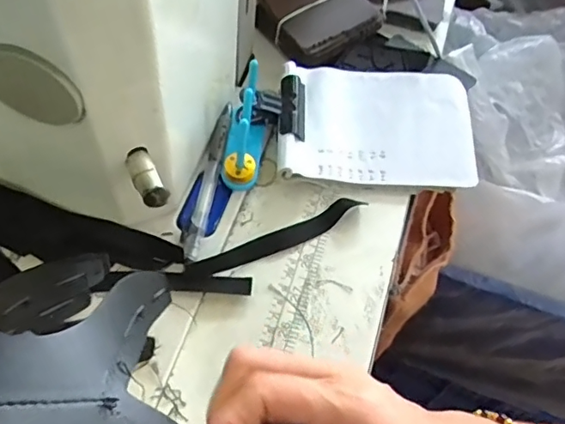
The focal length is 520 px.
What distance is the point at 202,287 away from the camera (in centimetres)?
34.3

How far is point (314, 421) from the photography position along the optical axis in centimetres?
19.1

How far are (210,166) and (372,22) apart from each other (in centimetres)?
19.5

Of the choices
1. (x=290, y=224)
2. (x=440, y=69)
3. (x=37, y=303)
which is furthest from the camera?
(x=440, y=69)

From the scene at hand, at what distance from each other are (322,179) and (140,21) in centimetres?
19.1

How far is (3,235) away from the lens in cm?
34.1

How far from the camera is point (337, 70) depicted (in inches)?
16.70

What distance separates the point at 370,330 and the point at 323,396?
14.2 cm

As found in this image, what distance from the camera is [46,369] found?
177mm

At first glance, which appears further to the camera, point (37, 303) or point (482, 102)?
point (482, 102)

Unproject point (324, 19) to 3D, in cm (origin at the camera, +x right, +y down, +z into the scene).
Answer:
(3.5, -16.4, 44.4)

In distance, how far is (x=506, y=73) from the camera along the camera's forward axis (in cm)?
58.7

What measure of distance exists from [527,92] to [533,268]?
0.20 metres

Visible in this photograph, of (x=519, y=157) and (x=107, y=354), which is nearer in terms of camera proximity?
(x=107, y=354)

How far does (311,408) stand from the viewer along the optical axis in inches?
7.52

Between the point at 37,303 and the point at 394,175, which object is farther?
the point at 394,175

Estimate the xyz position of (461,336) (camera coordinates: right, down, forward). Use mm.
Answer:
(221, 154, 646)

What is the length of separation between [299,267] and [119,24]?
0.20 metres

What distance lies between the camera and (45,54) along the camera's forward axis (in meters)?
0.22

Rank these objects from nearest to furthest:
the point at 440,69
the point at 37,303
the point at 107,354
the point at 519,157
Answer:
1. the point at 107,354
2. the point at 37,303
3. the point at 440,69
4. the point at 519,157

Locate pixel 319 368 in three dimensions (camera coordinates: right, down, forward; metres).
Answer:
(0.015, 0.062, 0.207)

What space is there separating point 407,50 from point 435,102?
2.43 inches

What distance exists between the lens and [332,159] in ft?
1.27
